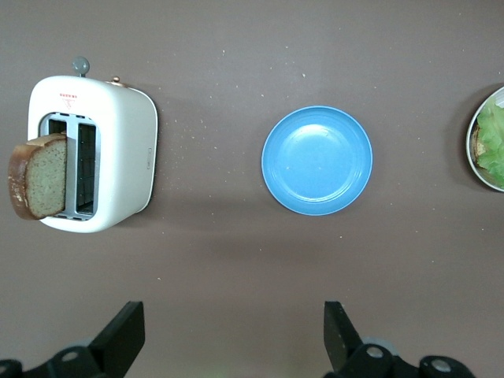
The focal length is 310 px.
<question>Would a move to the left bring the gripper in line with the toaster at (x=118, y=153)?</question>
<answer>yes</answer>
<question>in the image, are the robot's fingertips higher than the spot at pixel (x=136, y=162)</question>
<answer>No.</answer>
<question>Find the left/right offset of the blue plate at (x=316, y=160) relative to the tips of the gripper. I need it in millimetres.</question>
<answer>Seen from the wrist camera, the blue plate at (x=316, y=160) is offset from the fingertips by 125 millimetres to the right.</answer>
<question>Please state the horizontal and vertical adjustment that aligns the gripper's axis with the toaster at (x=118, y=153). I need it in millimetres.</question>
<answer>The in-plane displacement from the gripper axis to the toaster at (x=118, y=153) amounts to 183 millimetres to the left and 93 millimetres up.</answer>
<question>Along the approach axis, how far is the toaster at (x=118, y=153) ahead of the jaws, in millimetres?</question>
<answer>In the gripper's forward direction, the gap from the tips to the toaster at (x=118, y=153) measures 274 millimetres.</answer>
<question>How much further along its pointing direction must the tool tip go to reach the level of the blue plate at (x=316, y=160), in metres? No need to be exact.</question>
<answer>The axial distance from the jaws to the blue plate at (x=316, y=160) is 0.41 metres.</answer>
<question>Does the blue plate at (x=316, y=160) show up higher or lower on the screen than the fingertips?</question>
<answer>In the photo, the blue plate at (x=316, y=160) appears higher than the fingertips.</answer>
